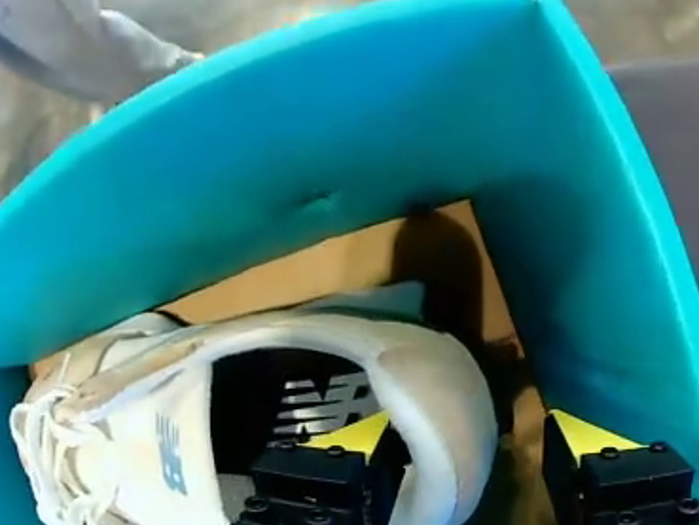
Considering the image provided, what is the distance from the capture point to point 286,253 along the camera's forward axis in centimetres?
20.8

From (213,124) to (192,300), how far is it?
146 mm

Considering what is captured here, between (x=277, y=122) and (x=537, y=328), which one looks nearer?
(x=277, y=122)

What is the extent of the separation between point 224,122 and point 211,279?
0.415 ft

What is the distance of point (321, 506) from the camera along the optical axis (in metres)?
0.077

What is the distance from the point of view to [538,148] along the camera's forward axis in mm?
102

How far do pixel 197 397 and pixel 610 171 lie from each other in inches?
5.05

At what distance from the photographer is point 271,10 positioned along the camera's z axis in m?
1.154

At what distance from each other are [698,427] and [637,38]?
1.532 m

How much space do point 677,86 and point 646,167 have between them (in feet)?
0.810

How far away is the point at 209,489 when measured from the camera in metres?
0.100

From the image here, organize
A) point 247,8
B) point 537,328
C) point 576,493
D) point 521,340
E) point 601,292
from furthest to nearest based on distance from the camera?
point 247,8
point 521,340
point 537,328
point 601,292
point 576,493

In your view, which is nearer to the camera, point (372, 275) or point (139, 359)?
point (139, 359)

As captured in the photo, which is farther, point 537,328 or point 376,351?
point 537,328

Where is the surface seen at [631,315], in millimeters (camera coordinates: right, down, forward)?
(68, 14, 79)

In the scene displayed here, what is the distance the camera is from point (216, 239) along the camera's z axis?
16.1 cm

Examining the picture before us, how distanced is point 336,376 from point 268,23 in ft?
4.334

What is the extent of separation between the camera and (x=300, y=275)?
209 millimetres

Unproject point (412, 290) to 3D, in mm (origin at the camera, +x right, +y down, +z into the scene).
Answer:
(30, 14, 192)

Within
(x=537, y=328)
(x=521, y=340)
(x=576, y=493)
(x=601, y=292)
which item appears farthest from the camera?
(x=521, y=340)

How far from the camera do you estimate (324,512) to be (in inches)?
2.95

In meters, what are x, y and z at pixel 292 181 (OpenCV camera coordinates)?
(-0.020, -0.027, 0.135)

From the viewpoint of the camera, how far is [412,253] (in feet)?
0.664
